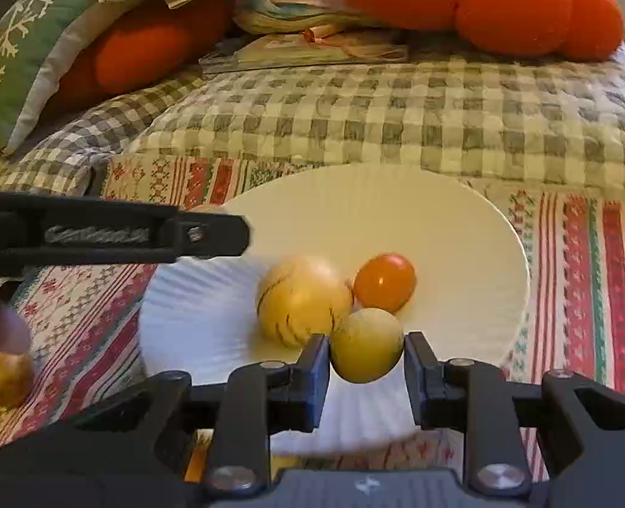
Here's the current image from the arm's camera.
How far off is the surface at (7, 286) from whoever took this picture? around 0.353m
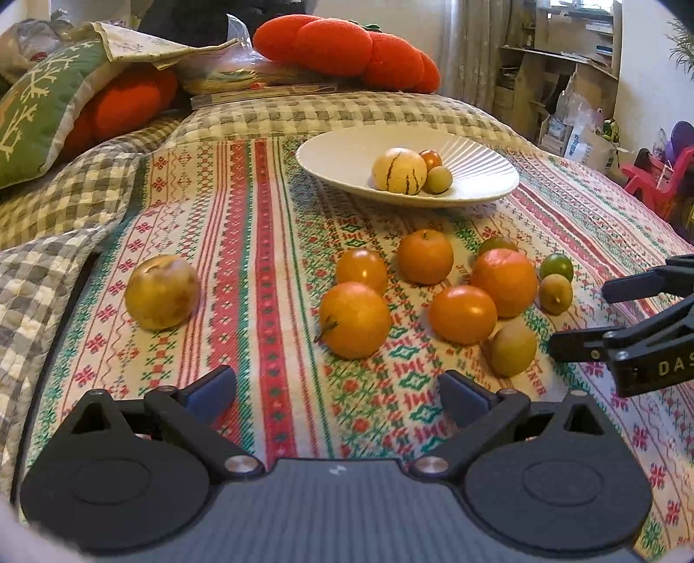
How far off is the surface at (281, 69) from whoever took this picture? around 0.497m
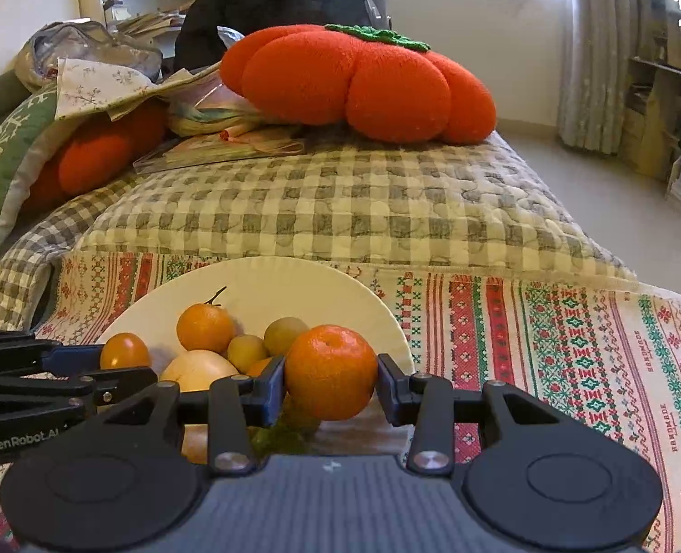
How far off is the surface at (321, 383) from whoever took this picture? around 0.117m
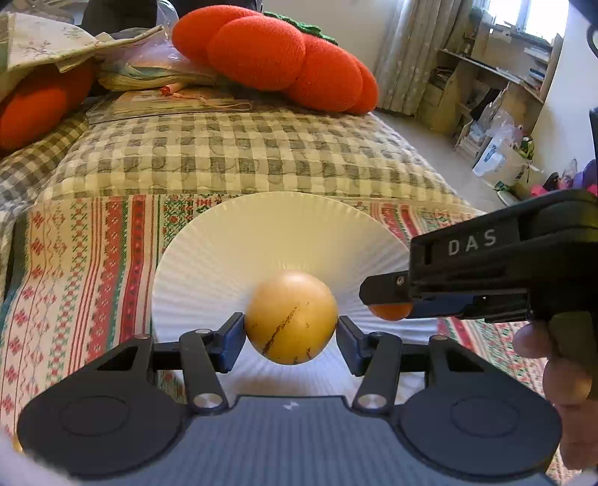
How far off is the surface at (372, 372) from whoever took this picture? around 0.073m
